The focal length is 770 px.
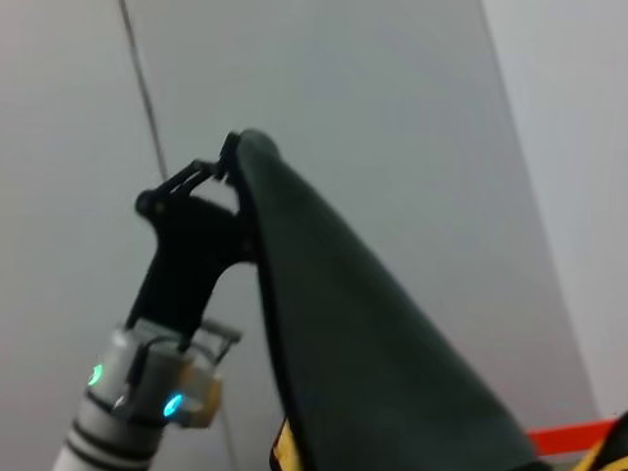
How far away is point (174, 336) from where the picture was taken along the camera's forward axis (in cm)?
50.0

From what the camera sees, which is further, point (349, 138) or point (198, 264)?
point (349, 138)

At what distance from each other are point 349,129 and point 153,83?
0.728 feet

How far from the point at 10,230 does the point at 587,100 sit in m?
0.609

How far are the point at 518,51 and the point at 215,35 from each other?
0.345 m

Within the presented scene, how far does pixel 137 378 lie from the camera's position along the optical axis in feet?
1.597

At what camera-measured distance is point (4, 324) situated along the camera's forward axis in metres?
0.783

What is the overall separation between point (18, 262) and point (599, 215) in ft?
1.982

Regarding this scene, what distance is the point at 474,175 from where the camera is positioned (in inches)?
35.49

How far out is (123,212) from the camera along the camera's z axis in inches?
32.31

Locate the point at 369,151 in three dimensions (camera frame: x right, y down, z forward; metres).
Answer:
(0.063, -0.096, 0.882)

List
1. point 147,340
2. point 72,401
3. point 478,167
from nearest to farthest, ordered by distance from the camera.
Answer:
point 147,340 < point 72,401 < point 478,167

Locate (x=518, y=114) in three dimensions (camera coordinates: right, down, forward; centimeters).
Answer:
(23.9, -14.1, 91.6)

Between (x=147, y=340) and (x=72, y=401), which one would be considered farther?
(x=72, y=401)

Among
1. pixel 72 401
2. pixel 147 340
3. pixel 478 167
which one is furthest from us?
pixel 478 167

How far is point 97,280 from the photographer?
2.644 feet

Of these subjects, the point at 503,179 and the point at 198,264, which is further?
the point at 503,179

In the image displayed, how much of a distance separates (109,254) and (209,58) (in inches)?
9.61

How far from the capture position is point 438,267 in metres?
0.874

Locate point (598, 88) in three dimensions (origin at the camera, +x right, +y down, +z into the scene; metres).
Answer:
(0.286, -0.148, 0.795)

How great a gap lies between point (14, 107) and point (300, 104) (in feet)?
1.002

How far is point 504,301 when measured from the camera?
0.881m

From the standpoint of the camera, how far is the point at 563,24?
2.710 ft
